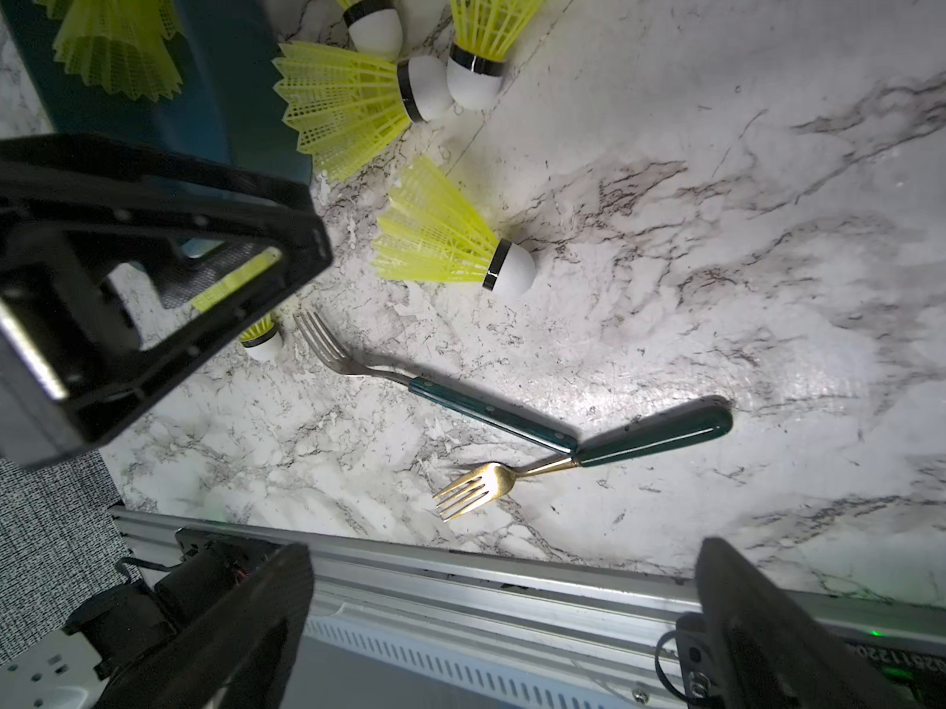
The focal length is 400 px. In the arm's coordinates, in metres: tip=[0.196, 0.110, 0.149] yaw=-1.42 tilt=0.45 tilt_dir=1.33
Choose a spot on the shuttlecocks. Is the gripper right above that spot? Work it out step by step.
Shuttlecocks: at (440, 239)
Going straight down, the gripper lands at: (609, 369)
Error right in the image ≈ -0.079 m
Error up in the image ≈ 0.065 m
Image right, in the arm's axes = (cos(yaw), sin(yaw)) = (cos(-1.42), sin(-1.42)) = (0.150, -0.989)
Image up, in the arm's axes = (-sin(yaw), cos(yaw)) = (0.989, 0.150)
Move = error right × image right + error up × image up = -0.079 × (0.150, -0.989) + 0.065 × (0.989, 0.150) = (0.052, 0.088) m
Goal = tip + move = (0.196, 0.110) + (0.052, 0.088) = (0.248, 0.198) m
Length of the move = √(0.052² + 0.088²) = 0.102 m
Lined up (within 0.02 m)? 0.102 ≥ 0.02, so no
